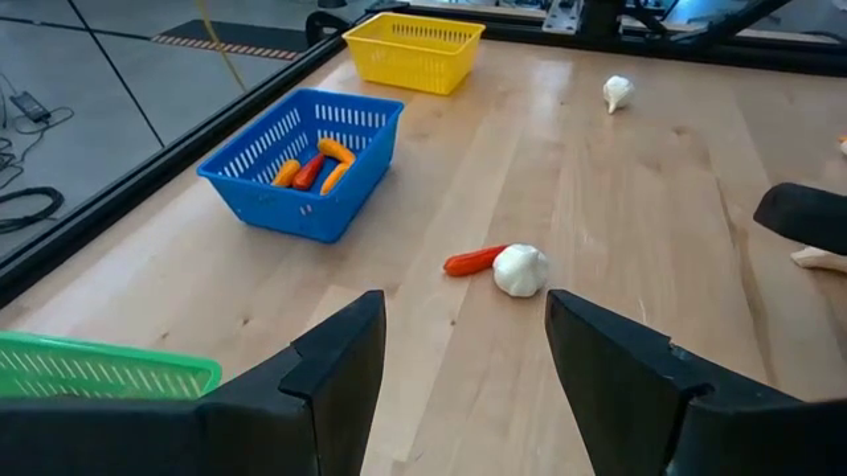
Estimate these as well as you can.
> If the garlic bulb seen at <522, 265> were shoved sideways into the red pepper seen at <310, 171>, which side of the garlic bulb would take the hit, right or left, as the camera sees it? Answer in JSON.
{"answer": "left"}
> If this photo were printed on clear film and viewed from the front, would the red pepper seen at <310, 171> be on the right or left of the garlic bulb? Answer in JSON.
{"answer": "left"}
